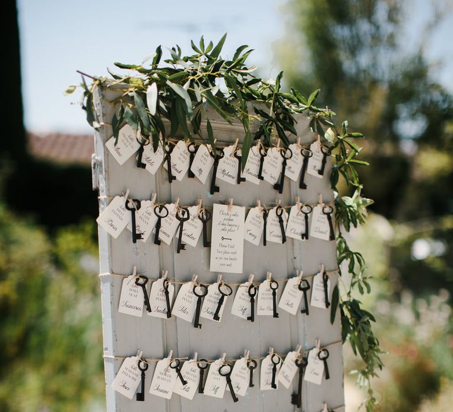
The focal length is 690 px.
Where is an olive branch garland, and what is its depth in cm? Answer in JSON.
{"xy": [278, 122], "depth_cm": 143.5}
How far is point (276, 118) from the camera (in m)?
1.435
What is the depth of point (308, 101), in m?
1.479
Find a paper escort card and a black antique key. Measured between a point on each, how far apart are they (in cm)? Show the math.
Paper escort card: at (227, 239), depth: about 139.0 cm
Black antique key: at (301, 369), depth: about 145.9 cm
Offset in the image plane: about 32.3 cm
Depth offset = 145.9 - 139.0 = 6.9 cm
Straight-line distance = sqrt(offset in the image plane^2 + depth offset^2) = sqrt(32.3^2 + 6.9^2) = 33.0 cm
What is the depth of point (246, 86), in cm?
140.5
